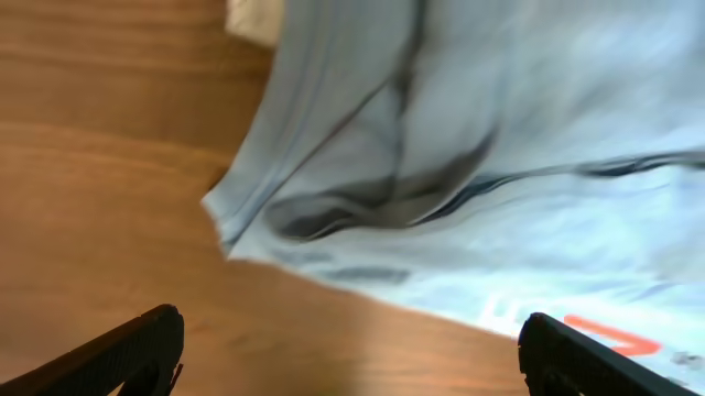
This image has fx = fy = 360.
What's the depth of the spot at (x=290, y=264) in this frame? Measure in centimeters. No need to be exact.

About 22 cm.

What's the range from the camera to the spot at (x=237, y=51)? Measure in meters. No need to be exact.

About 0.16 m.

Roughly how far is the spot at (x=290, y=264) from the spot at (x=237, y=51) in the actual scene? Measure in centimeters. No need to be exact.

About 12 cm.

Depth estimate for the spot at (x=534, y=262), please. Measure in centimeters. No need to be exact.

About 19 cm.

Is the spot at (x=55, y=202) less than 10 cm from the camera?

No.

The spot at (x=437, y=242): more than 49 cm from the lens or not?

No.

